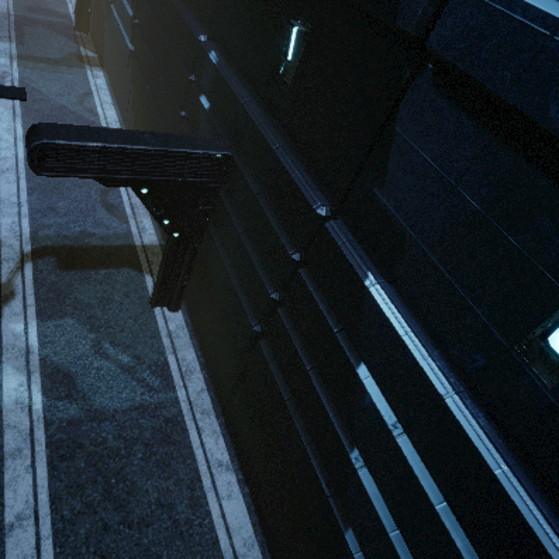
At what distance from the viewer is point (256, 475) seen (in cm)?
906

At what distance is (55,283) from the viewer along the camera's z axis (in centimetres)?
1092

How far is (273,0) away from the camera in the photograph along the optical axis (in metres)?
7.38

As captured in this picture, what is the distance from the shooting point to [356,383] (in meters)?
6.02

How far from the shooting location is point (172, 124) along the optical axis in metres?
11.5

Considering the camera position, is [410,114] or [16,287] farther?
[16,287]

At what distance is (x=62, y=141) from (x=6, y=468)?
5951 mm

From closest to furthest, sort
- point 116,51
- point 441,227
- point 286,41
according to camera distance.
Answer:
point 441,227 → point 286,41 → point 116,51

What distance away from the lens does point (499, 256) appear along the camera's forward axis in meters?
4.49

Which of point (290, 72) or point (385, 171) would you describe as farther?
point (290, 72)

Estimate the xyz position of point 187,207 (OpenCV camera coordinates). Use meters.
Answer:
(-1.92, -1.51, 9.12)

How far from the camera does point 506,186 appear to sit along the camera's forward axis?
4.36m

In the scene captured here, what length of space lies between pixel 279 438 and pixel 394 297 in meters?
3.56

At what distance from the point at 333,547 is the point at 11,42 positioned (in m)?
22.2

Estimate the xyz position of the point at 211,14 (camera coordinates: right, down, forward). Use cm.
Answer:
(-151, -587, 948)

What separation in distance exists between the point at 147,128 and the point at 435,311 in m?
12.1

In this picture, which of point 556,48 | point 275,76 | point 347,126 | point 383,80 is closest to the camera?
point 556,48

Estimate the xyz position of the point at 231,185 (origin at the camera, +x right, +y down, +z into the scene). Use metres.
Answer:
(-0.97, -1.88, 8.71)

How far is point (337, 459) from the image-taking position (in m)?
6.50

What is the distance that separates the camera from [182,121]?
35.5ft

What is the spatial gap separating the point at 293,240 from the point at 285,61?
2.88m

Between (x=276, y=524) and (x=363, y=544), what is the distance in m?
2.82

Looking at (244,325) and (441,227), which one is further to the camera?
(244,325)
